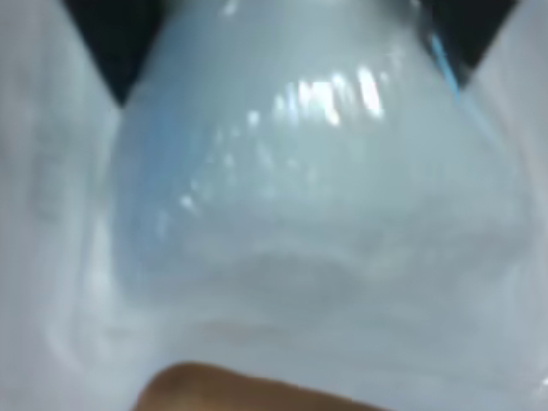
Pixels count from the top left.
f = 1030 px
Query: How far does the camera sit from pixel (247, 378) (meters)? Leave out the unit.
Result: 0.116
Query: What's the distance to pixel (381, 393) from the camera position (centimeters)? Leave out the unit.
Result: 11.6
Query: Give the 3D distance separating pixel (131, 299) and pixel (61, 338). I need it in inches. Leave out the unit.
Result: 0.3
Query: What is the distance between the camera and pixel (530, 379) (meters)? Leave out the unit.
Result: 0.119
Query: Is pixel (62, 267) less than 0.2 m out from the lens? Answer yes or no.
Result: yes
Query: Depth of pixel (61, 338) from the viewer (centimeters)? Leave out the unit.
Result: 11.2
